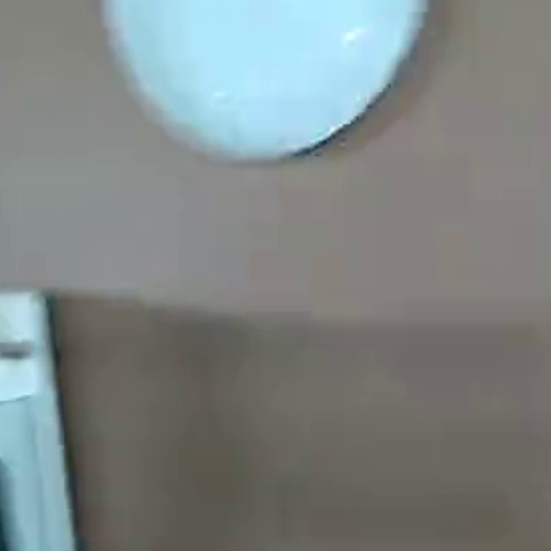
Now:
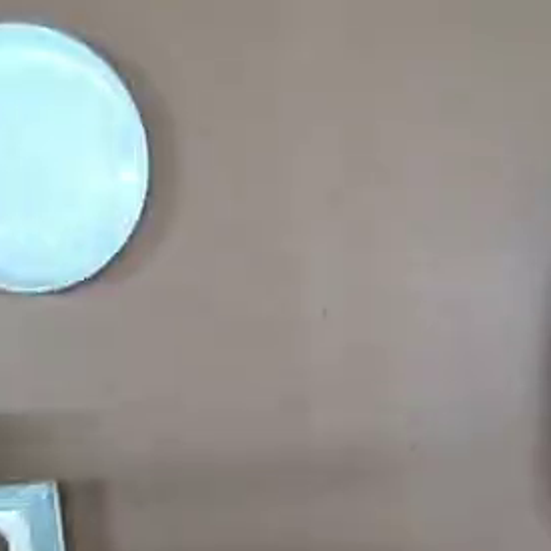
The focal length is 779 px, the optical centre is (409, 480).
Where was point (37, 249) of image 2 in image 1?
[268, 95]
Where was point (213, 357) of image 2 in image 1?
[484, 257]
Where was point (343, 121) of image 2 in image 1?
out of view
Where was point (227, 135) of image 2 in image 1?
out of view
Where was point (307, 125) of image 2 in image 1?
out of view
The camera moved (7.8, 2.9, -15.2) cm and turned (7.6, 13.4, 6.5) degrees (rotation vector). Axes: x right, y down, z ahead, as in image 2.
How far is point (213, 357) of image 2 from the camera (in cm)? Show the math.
In image 1: (484, 257)
Lens distortion: small
Without the rotation = (484, 257) rotated by (-7.6, -13.4, -6.5) degrees = (282, 368)
Parallax in x = 282 - 213 = 69 px
Pixels from centre = 282 - 409 = -127 px
Depth = (focal length * move right - pixels from centre * move ahead) / parallax = (779 * 7.8 - (-127) * (-15.2)) / 69 = (6076.2 - 1930.4) / 69 = 4145.8 / 69 = 60.1 cm
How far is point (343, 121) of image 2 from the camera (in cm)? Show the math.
In image 1: out of view, so can't triangulate
Estimated depth ≈ 56.3 cm
